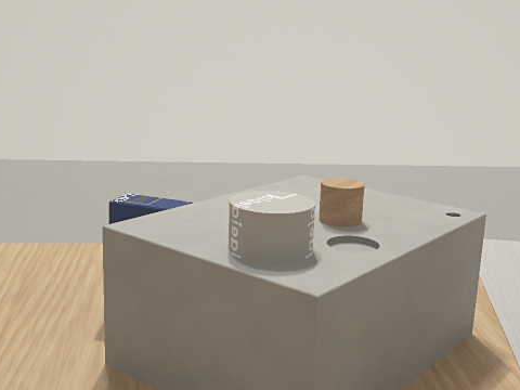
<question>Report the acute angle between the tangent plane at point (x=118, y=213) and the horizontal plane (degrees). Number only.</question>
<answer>90</answer>
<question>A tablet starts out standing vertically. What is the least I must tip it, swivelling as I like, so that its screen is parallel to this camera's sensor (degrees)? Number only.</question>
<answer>15</answer>
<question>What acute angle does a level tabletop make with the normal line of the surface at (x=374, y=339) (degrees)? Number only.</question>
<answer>0</answer>
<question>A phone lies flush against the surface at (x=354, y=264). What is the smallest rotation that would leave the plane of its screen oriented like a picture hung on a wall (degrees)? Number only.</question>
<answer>90</answer>
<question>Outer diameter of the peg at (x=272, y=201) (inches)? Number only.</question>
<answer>1.5</answer>
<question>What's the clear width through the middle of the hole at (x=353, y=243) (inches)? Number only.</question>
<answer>1.0</answer>
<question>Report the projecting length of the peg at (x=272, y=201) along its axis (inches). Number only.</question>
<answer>0.9</answer>
